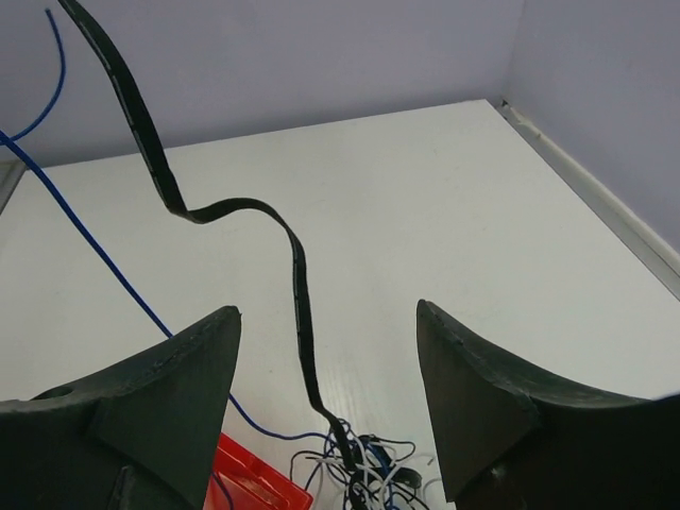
Q1. Distance of the point at (561, 46) relative to the point at (201, 19)? In m, please. Tell me briefly.
A1. Estimated: 0.464m.

Q2. Estimate the distance that separates the point at (149, 417) and the point at (245, 113). In m, please. Tell me briefly.
A2. Looks like 0.607m.

Q3. which of the point at (561, 46) and the point at (245, 113) does the camera see from farther away
Answer in a sentence.
A3. I think the point at (245, 113).

Q4. Which object lies further away from the lens, the point at (207, 332) or the point at (149, 417)? Answer in a sentence.
A4. The point at (207, 332) is the more distant one.

Q5. Is the point at (600, 418) out past 0.09m from the camera?
A5. No

